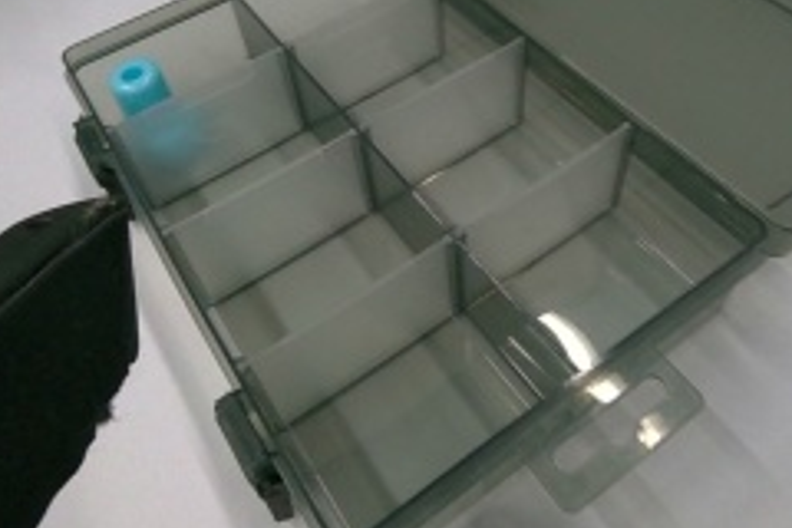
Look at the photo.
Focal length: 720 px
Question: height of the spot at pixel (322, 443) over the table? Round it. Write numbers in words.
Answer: Zero centimetres.

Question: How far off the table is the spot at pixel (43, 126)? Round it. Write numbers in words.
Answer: Zero centimetres.

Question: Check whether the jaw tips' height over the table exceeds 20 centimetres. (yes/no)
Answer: No.

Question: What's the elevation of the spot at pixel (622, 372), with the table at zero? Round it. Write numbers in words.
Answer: Three centimetres.

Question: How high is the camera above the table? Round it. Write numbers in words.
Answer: Twenty centimetres.

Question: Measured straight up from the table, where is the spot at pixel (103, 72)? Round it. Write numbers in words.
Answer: Three centimetres.

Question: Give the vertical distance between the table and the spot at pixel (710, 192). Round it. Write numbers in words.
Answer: Four centimetres.

